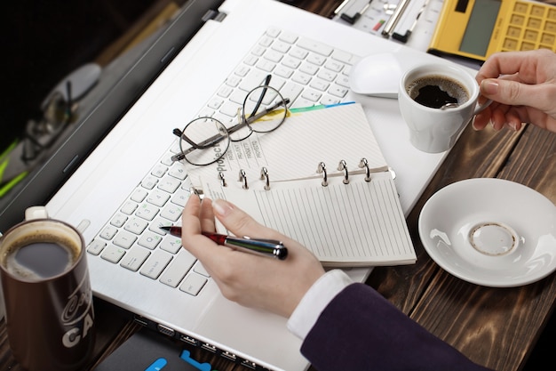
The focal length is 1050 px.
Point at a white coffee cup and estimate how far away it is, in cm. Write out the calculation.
Position in the image: (438, 118)
Edge pixels: (425, 151), (449, 64)
Span in the image = sqrt((449 - 425)^2 + (151 - 64)^2) = 90 px
Physical span ≈ 8.0 cm
Depth = focal length * physical span / span in the image = 1050 * 8.0 / 90 = 93.3 cm
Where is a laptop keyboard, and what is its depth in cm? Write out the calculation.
Position in the image: (170, 177)
Edge pixels: (122, 268), (313, 41)
Span in the image = sqrt((313 - 122)^2 + (268 - 41)^2) = 297 px
Physical span ≈ 27.2 cm
Depth = focal length * physical span / span in the image = 1050 * 27.2 / 297 = 96.2 cm
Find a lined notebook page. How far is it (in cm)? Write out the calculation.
Position in the image: (331, 218)
Edge pixels: (203, 188), (409, 237)
Span in the image = sqrt((409 - 203)^2 + (237 - 188)^2) = 212 px
Physical span ≈ 18.5 cm
Depth = focal length * physical span / span in the image = 1050 * 18.5 / 212 = 91.6 cm
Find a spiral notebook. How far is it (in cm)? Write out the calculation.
Position in the image: (323, 189)
Edge pixels: (202, 168), (409, 234)
Span in the image = sqrt((409 - 202)^2 + (234 - 168)^2) = 217 px
Physical span ≈ 19.2 cm
Depth = focal length * physical span / span in the image = 1050 * 19.2 / 217 = 92.9 cm
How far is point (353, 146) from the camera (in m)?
0.97
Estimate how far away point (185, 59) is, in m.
1.08
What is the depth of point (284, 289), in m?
0.83
